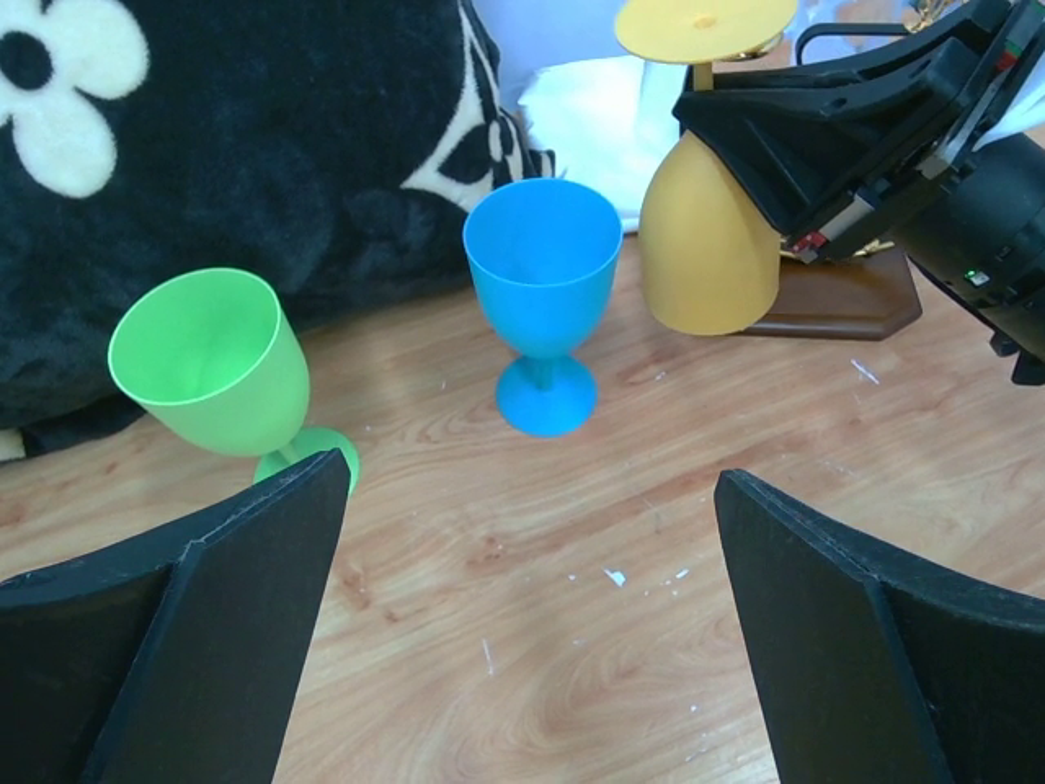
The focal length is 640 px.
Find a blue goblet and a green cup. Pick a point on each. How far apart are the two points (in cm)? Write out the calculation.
Blue goblet: pixel (542, 237), depth ~ 38.5 cm
Green cup: pixel (204, 351), depth ~ 36.3 cm
Difference across the image ~ 20.6 cm
Depth difference = 38.5 - 36.3 = 2.2 cm
Straight-line distance = sqrt(difference across the image**2 + depth difference**2) = sqrt(20.6**2 + 2.2**2) = 20.7 cm
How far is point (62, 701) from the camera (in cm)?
6.2
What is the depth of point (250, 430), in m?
0.325
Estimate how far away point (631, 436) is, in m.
0.460
